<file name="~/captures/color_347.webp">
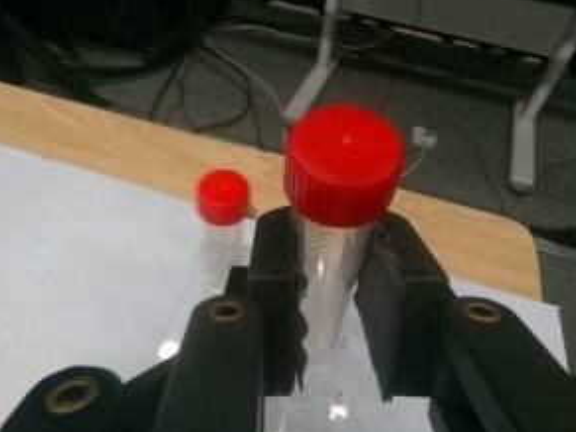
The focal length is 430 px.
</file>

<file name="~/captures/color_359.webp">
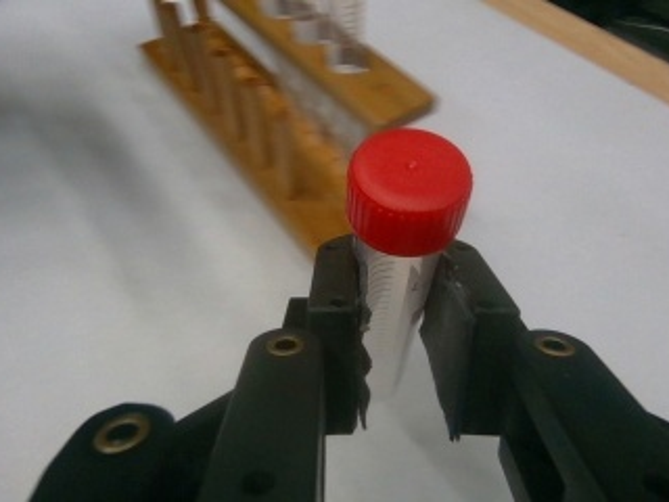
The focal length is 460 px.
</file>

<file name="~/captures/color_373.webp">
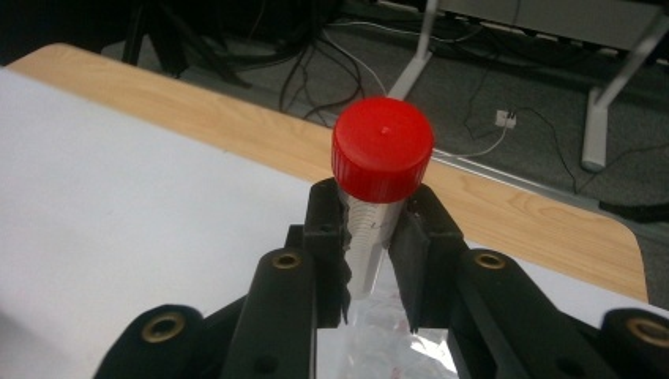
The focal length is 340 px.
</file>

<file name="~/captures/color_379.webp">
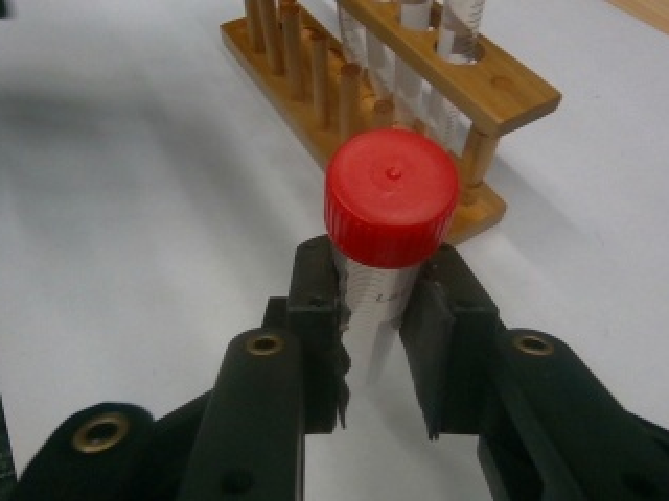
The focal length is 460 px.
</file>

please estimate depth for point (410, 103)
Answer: 9.8 inches.
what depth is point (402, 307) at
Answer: 3.7 inches.
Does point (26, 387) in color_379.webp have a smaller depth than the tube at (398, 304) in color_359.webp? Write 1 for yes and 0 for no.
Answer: 0
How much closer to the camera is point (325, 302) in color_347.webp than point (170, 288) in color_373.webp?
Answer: 6.8 inches.
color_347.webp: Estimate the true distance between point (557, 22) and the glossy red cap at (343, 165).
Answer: 62.6 inches.
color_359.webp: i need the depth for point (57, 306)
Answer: 9.2 inches.
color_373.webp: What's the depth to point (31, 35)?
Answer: 40.5 inches.
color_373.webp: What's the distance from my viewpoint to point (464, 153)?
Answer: 48.6 inches.
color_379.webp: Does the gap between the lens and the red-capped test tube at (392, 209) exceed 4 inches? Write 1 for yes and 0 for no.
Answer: 0
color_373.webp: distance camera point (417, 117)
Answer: 2.7 inches.
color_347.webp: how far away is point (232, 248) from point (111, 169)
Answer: 9.5 inches.
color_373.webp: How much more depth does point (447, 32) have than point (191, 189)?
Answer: 55.5 inches.
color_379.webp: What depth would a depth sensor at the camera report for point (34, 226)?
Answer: 9.8 inches.
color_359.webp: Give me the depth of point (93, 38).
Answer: 15.0 inches.
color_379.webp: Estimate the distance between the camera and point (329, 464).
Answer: 7.3 inches.
